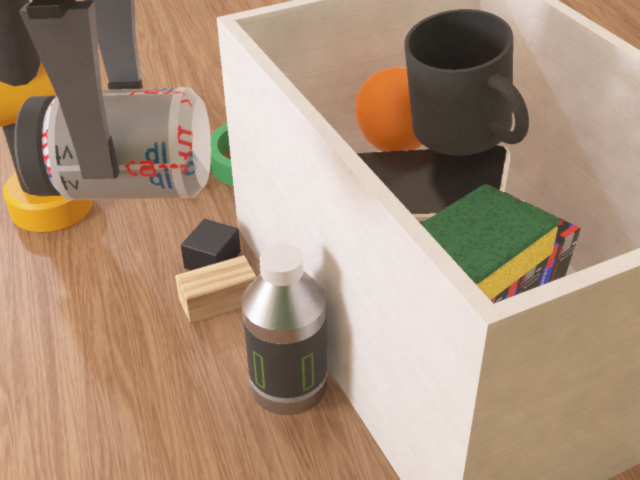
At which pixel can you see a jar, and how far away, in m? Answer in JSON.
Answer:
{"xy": [141, 139], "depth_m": 0.442}

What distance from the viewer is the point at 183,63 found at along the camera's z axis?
107.5 cm

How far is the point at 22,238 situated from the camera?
2.685 ft

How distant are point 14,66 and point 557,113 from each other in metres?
0.46

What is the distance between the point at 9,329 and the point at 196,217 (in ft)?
0.68

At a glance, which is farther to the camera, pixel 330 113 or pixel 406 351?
pixel 330 113

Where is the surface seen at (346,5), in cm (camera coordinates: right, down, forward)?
(2.2, -19.8, 71.7)

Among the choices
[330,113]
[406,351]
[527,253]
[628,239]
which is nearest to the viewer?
[406,351]

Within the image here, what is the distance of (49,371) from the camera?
69.0 centimetres

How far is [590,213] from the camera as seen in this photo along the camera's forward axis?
72.4cm

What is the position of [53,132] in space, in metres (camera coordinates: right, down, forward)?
(-0.140, -0.056, 0.446)

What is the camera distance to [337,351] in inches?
25.75

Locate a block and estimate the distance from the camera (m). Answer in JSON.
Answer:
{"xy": [210, 245], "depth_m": 0.761}

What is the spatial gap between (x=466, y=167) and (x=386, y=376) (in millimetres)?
201

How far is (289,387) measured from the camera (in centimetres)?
63.2

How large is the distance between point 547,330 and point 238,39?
34.0 centimetres

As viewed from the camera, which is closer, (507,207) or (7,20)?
(507,207)

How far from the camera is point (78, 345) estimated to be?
711mm

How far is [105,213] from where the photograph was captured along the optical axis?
33.30 inches
